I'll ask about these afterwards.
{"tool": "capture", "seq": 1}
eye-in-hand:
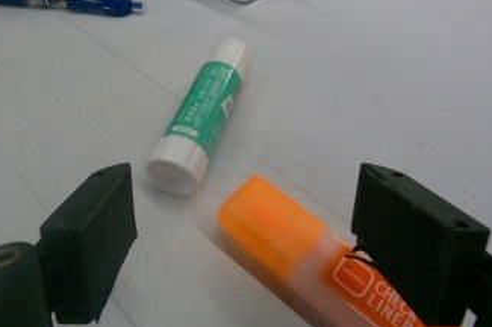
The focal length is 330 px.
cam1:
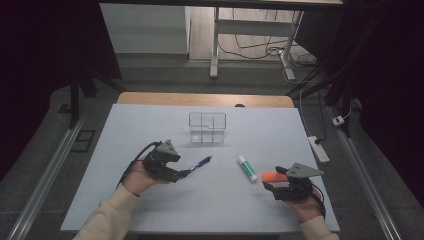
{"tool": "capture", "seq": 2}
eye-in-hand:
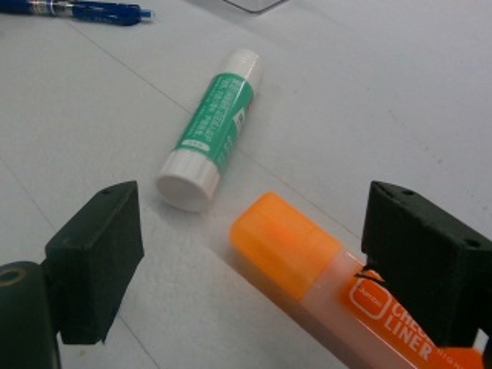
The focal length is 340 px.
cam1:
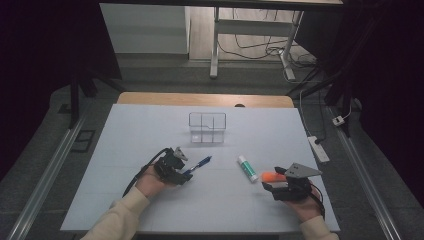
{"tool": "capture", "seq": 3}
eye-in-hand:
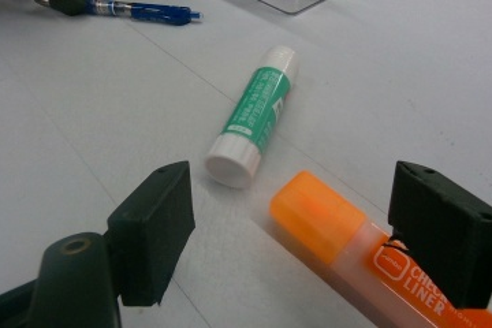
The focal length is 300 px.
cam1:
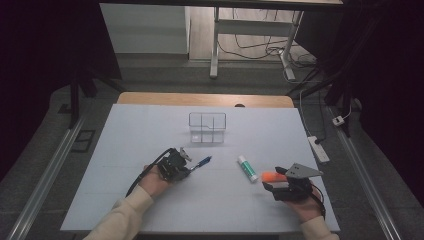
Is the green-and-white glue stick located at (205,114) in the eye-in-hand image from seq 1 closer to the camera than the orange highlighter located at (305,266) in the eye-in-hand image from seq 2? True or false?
false
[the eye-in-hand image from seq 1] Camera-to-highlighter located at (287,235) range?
122 mm
